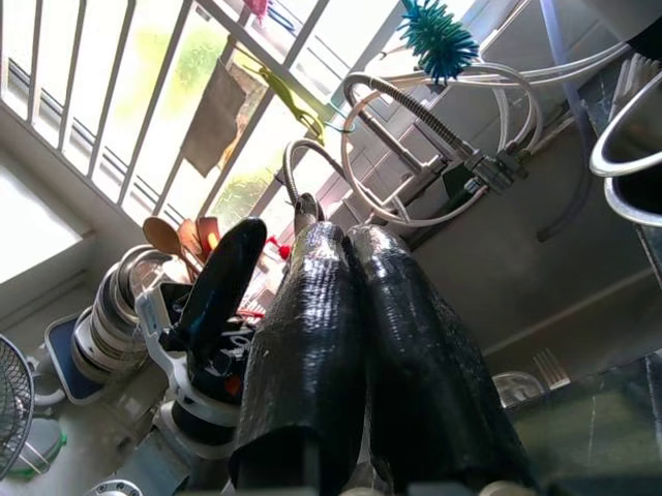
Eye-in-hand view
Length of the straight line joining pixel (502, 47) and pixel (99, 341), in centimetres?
roughly 109.4 cm

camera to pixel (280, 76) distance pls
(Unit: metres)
roughly 0.720 m

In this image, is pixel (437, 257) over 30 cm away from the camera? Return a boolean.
true

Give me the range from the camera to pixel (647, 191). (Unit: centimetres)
roughly 19.5 cm

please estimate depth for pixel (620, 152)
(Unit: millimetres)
roughly 233 mm

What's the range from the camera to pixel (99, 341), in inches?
roughly 41.3 in

